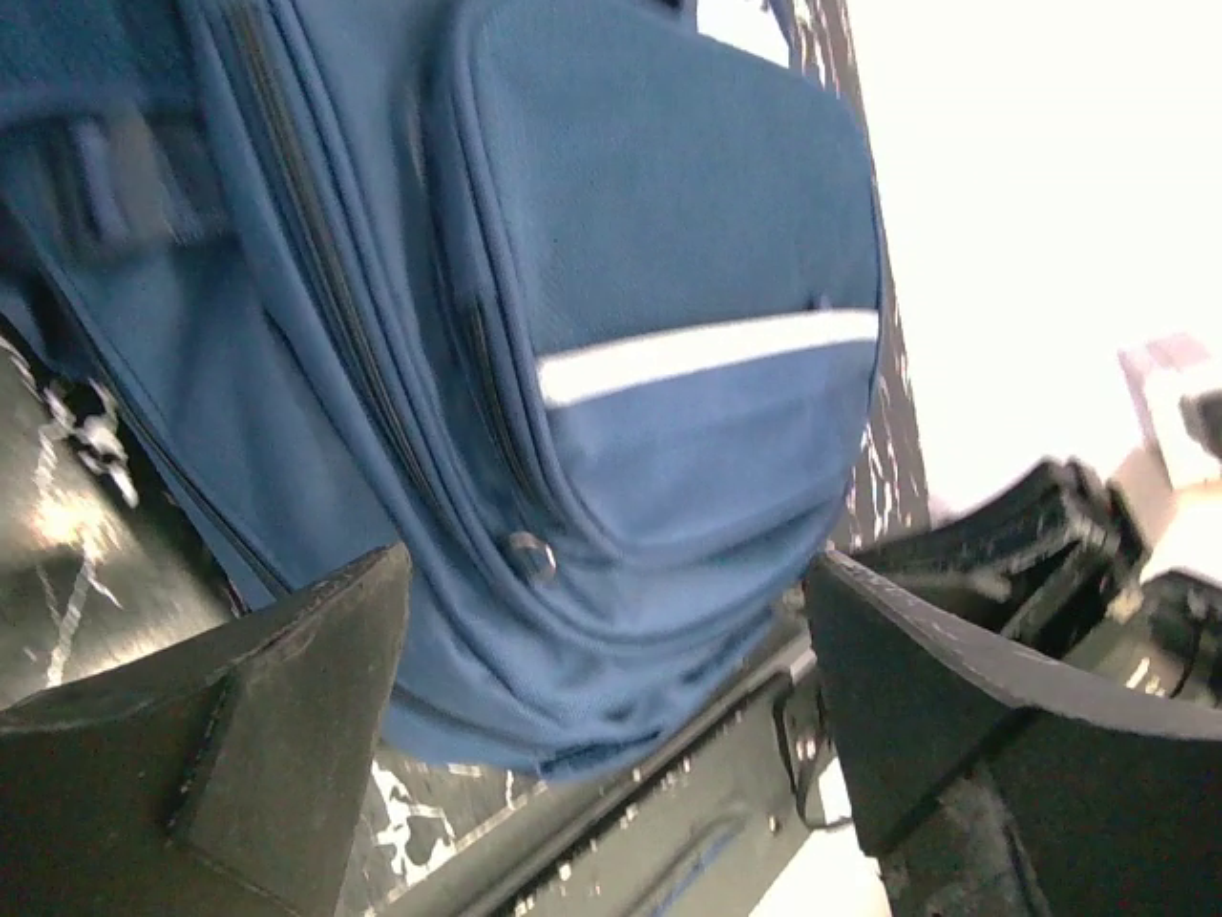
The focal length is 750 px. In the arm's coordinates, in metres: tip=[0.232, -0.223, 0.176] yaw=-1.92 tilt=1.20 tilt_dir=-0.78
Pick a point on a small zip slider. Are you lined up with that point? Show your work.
Small zip slider: at (527, 556)
Where the gripper would land if lowered straight down: (430, 562)
Offset right in the image ≈ 0.023 m
Offset up in the image ≈ 0.002 m
Image right, in the arm's axes = (cos(yaw), sin(yaw)) = (cos(-1.92), sin(-1.92)) = (-0.342, -0.940)
Image up, in the arm's axes = (-sin(yaw), cos(yaw)) = (0.940, -0.342)
Move = offset right * image right + offset up * image up = 0.023 * (-0.342, -0.940) + 0.002 * (0.940, -0.342) = (-0.006, -0.022) m
Target = tip + move = (0.232, -0.223) + (-0.006, -0.022) = (0.226, -0.245) m
Length of the move = sqrt((-0.006)^2 + (-0.022)^2) = 0.023 m
Lined up (within 0.02 m)? 0.023 >= 0.02, so no
